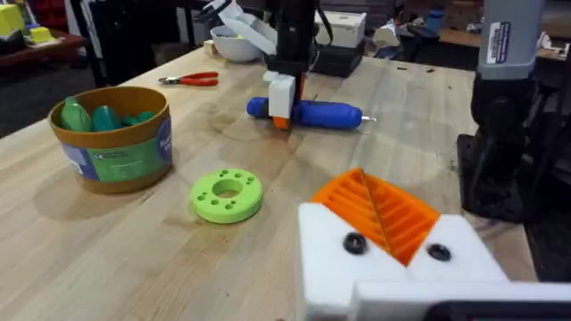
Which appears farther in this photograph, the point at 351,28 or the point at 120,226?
the point at 351,28

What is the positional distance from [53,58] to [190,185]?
12.989ft

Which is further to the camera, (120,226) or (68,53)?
(68,53)

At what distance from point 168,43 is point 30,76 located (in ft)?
6.055

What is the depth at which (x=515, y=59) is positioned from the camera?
1.215 feet

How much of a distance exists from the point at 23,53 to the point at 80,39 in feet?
0.773

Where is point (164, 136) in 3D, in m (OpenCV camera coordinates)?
(-0.153, -0.035, 0.419)

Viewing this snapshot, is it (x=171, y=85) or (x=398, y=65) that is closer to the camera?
(x=171, y=85)

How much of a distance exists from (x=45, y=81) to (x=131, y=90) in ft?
10.860

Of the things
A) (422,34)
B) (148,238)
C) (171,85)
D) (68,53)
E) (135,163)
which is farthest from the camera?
(68,53)

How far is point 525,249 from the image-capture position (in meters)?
0.369

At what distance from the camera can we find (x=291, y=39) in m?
0.487

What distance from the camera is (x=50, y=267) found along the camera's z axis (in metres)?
0.333

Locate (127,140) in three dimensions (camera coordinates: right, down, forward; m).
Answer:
(-0.181, -0.027, 0.378)

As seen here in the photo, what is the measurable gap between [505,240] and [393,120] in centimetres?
29.4

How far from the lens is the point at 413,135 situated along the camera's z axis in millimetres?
571

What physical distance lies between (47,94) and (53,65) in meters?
0.810

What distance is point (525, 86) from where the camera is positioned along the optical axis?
1.241 feet

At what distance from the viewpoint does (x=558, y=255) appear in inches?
50.85

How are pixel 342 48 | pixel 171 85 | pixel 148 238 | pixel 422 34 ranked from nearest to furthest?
pixel 148 238, pixel 171 85, pixel 342 48, pixel 422 34

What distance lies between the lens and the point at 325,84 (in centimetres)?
75.7

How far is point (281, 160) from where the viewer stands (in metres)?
0.499

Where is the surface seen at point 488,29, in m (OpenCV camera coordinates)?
(0.236, -0.154, 0.372)
